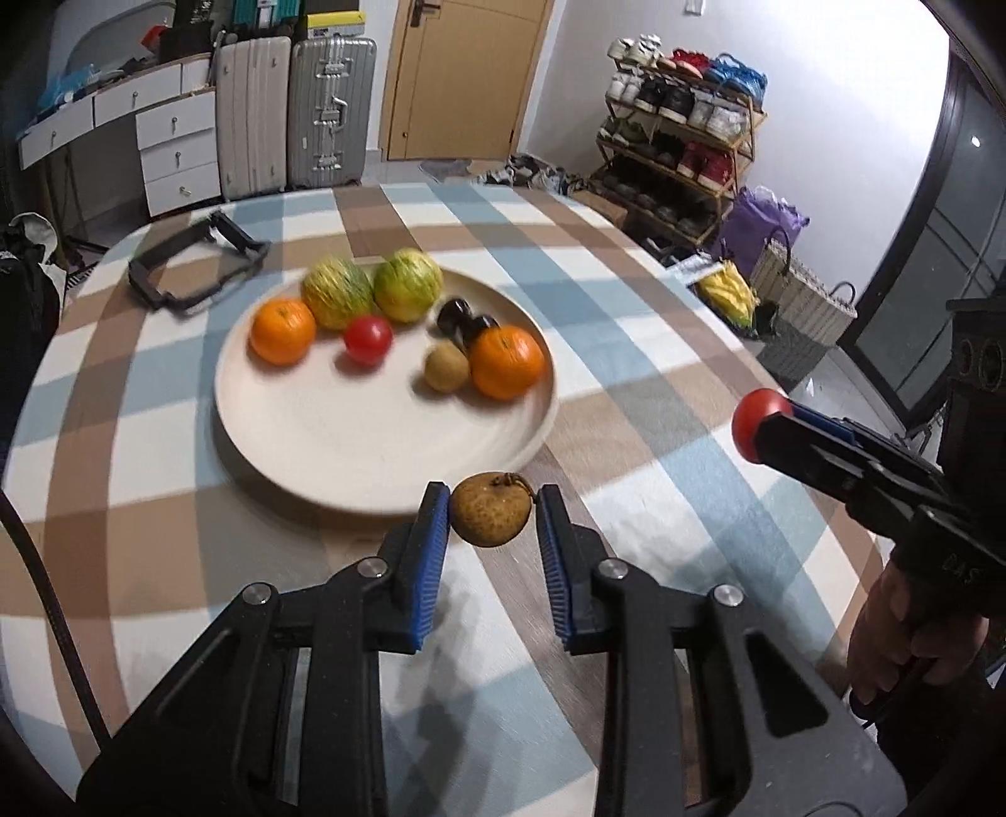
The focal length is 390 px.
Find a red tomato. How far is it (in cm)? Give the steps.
Location: (368, 340)
Edge pixels: (353, 363), (380, 316)
Span in pixels = √((380 − 353)² + (363 − 316)²) = 54 px
Actual span ≈ 3.1 cm
Depth = focal length × actual span / span in pixels = 390 × 3.1 / 54 = 22.4 cm
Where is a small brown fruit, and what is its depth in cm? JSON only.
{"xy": [492, 517], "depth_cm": 11.0}
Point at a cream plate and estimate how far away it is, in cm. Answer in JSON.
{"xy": [378, 440], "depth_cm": 19.5}
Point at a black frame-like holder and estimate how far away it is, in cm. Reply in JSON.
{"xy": [195, 268], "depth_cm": 27.0}
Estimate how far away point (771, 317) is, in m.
0.76
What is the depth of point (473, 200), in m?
0.46
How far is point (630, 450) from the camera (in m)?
0.23
